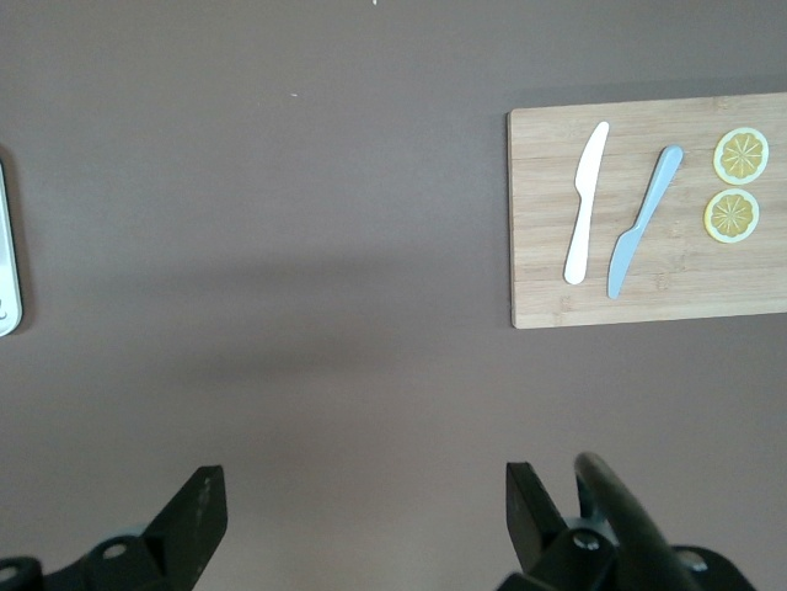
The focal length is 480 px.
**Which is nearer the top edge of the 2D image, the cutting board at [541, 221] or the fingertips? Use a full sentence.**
The cutting board at [541, 221] is closer to the top edge than the fingertips.

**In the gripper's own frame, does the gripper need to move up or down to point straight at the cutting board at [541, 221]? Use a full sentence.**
For pointing at the cutting board at [541, 221], the required vertical shift in the end effector's frame is up.

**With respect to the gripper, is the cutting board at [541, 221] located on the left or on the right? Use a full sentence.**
In this image, the cutting board sits on the gripper's right.

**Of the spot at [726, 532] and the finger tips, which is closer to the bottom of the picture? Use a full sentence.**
The spot at [726, 532] is nearer the bottom of the picture than the finger tips.

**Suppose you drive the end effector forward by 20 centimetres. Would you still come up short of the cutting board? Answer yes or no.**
Yes.

